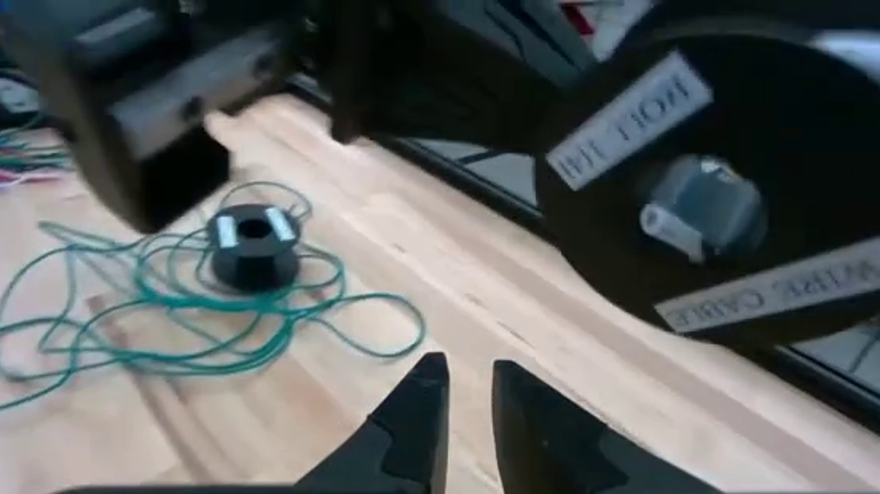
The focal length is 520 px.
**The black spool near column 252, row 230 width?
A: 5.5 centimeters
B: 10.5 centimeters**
A

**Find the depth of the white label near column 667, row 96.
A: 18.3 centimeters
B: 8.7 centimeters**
B

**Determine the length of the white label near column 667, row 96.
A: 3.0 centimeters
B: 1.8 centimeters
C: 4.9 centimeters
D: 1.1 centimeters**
A

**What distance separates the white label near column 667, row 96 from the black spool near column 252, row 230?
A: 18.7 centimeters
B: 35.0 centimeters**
B

